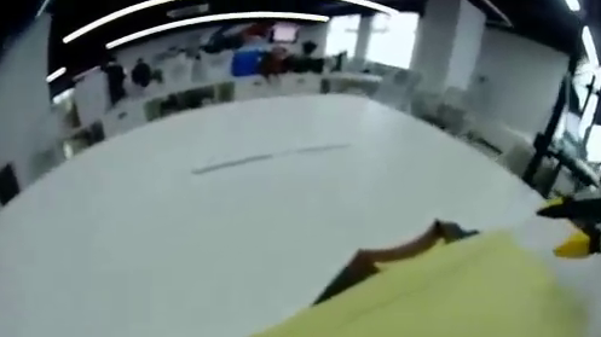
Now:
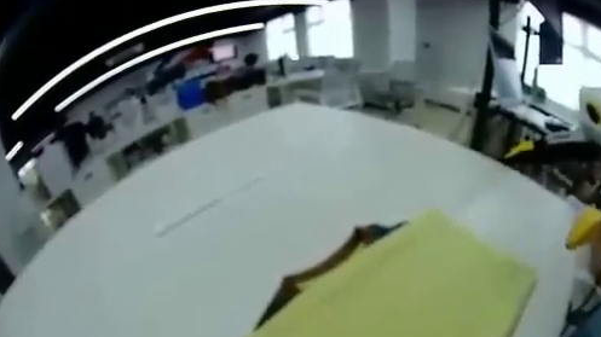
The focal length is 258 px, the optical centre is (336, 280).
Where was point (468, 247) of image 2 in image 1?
[535, 273]
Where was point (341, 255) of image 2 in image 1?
[421, 245]
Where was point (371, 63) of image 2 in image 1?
[428, 82]
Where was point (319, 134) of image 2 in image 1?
[384, 127]
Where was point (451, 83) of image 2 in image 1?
[502, 121]
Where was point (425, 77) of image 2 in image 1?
[475, 110]
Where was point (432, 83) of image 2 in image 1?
[481, 117]
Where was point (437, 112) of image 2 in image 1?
[476, 146]
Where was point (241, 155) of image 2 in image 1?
[300, 123]
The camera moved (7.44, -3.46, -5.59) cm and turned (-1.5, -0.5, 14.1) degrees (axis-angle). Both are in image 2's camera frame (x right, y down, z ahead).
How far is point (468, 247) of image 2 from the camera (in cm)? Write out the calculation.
Match in image 1: (535, 273)
Lens distortion: too large to triangulate
Depth by eye ≈ 31.9 cm
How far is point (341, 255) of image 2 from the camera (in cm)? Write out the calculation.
Match in image 1: (421, 245)
Lens distortion: small
With the camera's turn undone = (421, 245) rotated by (1.5, 0.5, -14.1) degrees = (412, 218)
Shift in x = 412 − 341 = 71 px
Pixels from centre = 412 − 336 = 76 px
Depth = (focal length × move right − pixels from centre × move ahead) ÷ shift = (258 × 7.44 − 76 × (-5.59)) ÷ 71 = (1919.52 − (-424.84)) ÷ 71 = 2344.36 ÷ 71 = 33.0 cm
